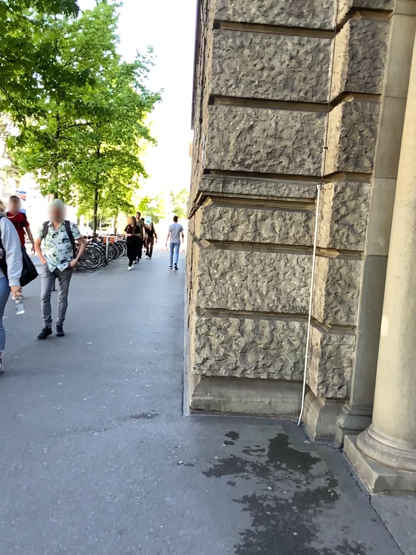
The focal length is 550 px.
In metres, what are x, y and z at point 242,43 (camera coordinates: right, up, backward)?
(0.24, 1.65, -3.87)

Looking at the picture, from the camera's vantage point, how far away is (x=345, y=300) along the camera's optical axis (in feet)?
12.0

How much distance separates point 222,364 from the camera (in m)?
4.11

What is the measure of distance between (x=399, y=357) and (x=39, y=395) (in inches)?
106

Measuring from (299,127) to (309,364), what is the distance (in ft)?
5.59

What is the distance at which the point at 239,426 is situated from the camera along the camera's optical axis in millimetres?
3873

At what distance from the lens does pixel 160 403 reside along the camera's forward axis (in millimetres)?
4267

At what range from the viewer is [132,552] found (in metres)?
2.35

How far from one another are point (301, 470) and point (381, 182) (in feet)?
6.13

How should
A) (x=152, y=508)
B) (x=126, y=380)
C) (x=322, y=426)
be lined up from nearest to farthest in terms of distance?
(x=152, y=508) → (x=322, y=426) → (x=126, y=380)

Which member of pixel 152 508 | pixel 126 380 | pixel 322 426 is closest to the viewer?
pixel 152 508

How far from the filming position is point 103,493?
2.83 m

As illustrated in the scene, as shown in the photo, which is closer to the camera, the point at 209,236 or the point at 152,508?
the point at 152,508

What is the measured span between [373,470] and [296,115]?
2425 millimetres

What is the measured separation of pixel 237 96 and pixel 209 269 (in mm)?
1241

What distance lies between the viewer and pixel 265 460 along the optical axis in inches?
132

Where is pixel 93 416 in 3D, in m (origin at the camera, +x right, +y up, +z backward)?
(-0.81, -0.99, -3.89)

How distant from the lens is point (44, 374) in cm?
478

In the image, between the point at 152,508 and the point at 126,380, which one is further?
the point at 126,380

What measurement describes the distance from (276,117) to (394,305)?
1626mm

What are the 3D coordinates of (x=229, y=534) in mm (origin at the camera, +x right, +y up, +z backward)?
(101, -1198, -2540)

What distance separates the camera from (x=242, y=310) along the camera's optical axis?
407cm
